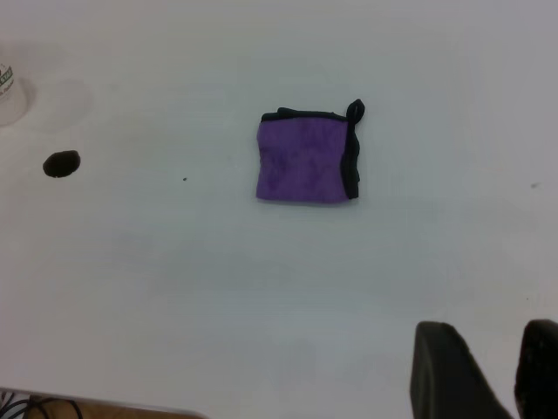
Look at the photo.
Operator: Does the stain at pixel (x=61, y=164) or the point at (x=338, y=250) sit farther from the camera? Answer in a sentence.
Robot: Depth comparison of the stain at pixel (x=61, y=164) and the point at (x=338, y=250): the farther is the stain at pixel (x=61, y=164).
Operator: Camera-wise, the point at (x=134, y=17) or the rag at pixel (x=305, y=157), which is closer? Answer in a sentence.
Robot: Between the point at (x=134, y=17) and the rag at pixel (x=305, y=157), the one that comes first in depth is the rag at pixel (x=305, y=157).
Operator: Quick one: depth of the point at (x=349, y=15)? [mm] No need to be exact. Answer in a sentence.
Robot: The distance between the lens and the point at (x=349, y=15) is 714mm.
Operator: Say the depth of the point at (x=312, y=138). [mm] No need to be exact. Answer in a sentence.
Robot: From the lens, the point at (x=312, y=138) is about 592mm away.
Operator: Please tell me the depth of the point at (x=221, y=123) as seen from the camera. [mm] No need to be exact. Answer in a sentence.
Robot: The scene depth at the point at (x=221, y=123) is 634mm.
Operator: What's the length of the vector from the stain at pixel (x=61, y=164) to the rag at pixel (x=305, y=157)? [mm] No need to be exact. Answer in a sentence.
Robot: The 3D distance between the stain at pixel (x=61, y=164) and the rag at pixel (x=305, y=157) comes to 286mm.
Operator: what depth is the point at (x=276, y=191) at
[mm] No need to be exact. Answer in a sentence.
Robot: The distance from the camera to the point at (x=276, y=191) comes out to 568mm.
